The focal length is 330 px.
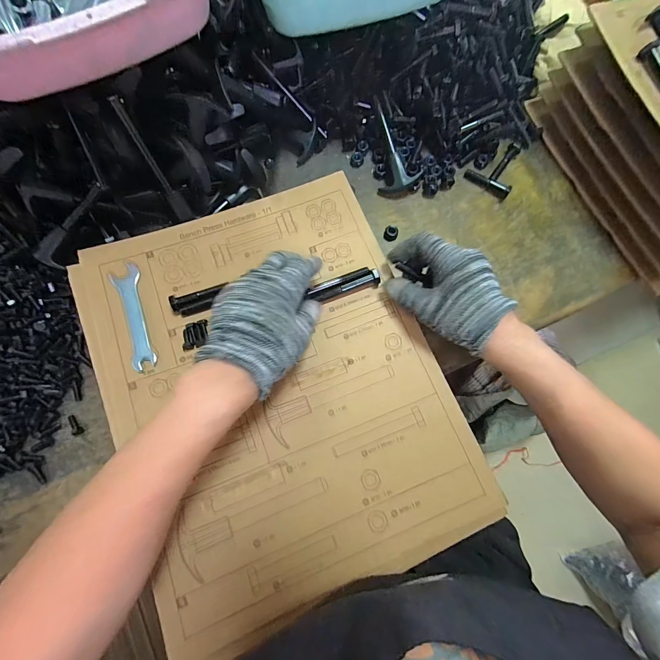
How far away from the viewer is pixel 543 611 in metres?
0.20

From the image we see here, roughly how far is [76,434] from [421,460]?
33.6 cm

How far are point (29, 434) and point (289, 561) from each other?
275mm

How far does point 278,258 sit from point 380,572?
0.921 feet

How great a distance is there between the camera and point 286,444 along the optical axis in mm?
308

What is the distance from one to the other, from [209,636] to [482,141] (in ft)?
1.88

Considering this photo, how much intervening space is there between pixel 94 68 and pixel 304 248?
0.22m

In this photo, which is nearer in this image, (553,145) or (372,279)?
(372,279)

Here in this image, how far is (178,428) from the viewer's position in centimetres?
21.2

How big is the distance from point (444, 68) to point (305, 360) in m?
0.40

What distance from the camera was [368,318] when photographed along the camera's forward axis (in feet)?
1.13

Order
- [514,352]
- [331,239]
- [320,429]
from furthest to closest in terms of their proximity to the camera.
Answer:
[331,239] > [320,429] > [514,352]

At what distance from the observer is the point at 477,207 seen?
0.42 meters

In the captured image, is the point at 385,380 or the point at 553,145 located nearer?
the point at 385,380

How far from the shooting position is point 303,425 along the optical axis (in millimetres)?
313

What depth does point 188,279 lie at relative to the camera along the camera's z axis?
351 millimetres

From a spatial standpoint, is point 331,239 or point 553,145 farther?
point 553,145

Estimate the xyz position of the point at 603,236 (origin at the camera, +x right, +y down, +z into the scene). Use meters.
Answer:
(0.342, -0.117, 0.414)

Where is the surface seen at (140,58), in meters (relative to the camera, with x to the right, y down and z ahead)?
(-0.156, -0.223, 0.273)

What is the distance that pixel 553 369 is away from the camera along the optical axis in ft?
0.90

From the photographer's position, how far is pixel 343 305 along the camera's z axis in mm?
347

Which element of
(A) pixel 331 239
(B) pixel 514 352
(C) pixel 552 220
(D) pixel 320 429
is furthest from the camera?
(C) pixel 552 220

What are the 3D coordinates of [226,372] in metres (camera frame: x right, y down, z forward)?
(-0.074, 0.030, 0.235)
